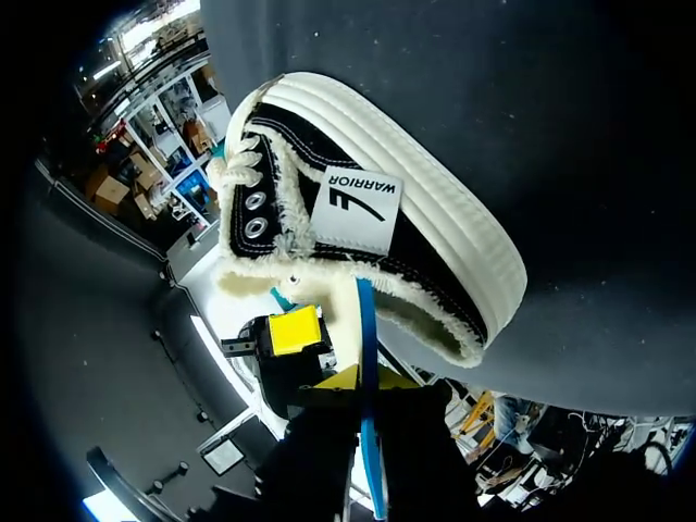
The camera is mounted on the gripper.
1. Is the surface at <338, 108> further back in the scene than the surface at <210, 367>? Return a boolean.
False
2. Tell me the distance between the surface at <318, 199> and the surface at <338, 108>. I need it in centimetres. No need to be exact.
5 centimeters.
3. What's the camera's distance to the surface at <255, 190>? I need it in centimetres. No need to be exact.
11 centimeters.
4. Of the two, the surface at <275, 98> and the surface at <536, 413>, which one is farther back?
The surface at <536, 413>.
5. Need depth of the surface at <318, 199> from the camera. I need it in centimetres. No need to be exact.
10 centimeters.
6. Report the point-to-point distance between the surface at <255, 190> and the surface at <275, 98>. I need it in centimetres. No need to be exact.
7 centimeters.
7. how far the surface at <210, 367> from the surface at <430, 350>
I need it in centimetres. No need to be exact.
283 centimeters.
